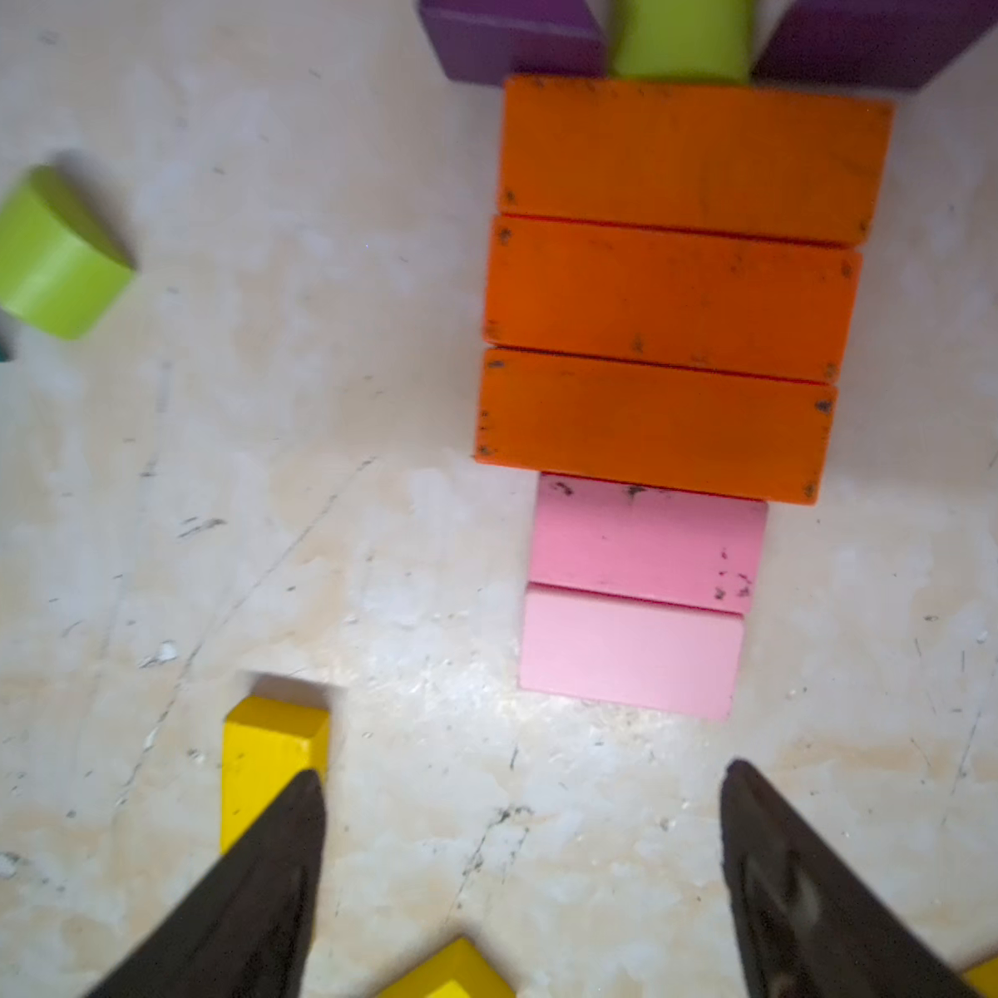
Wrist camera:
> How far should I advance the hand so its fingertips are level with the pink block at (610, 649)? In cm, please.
The pink block at (610, 649) is 6.0 centimetres ahead.
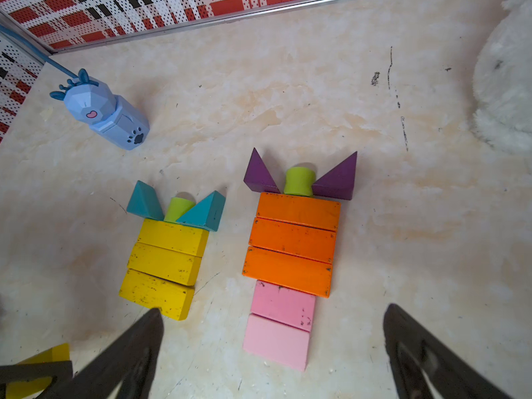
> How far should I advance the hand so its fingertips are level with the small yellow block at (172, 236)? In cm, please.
The small yellow block at (172, 236) is 15.8 centimetres ahead.
